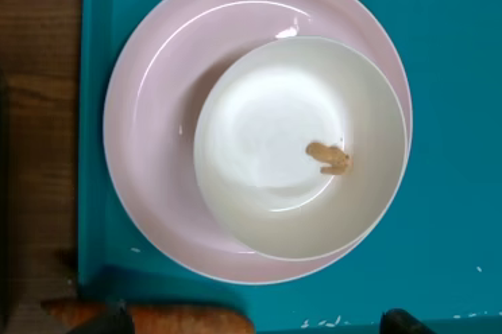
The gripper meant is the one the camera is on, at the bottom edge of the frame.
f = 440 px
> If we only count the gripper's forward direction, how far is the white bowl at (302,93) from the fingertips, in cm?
Looks like 19.3 cm.
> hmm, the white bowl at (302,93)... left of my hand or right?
Right!
